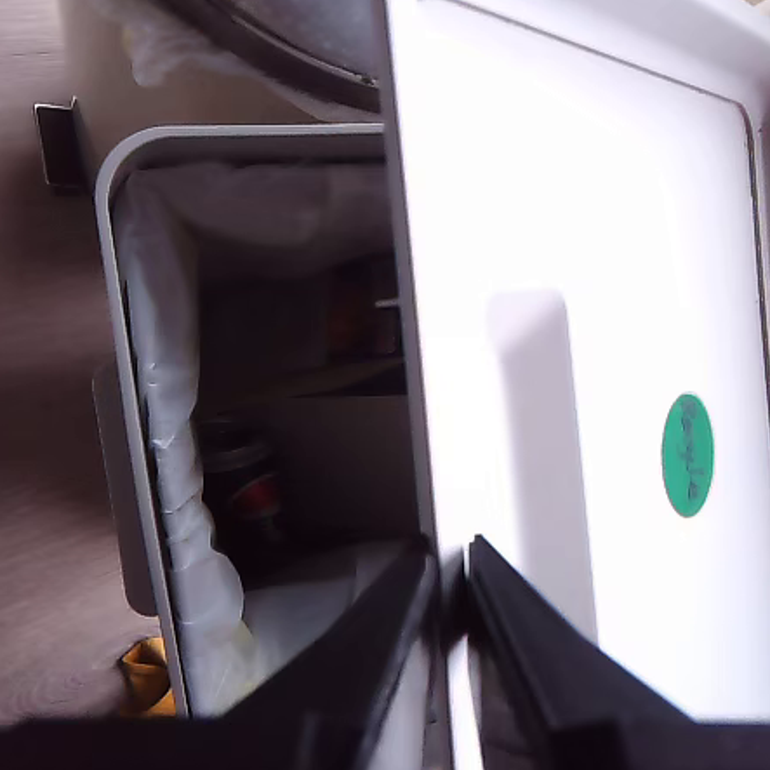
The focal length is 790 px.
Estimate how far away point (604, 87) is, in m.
0.210
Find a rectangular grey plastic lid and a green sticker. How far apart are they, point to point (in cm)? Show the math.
Rectangular grey plastic lid: pixel (617, 143), depth ~ 21.4 cm
Green sticker: pixel (687, 444), depth ~ 23.4 cm
Gap in the image plane ~ 8.7 cm
Depth gap = 23.4 - 21.4 = 2.0 cm
Straight-line distance = sqrt(gap in the image plane**2 + depth gap**2) = sqrt(8.7**2 + 2.0**2) = 8.9 cm
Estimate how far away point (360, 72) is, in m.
0.320
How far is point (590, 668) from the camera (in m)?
0.088
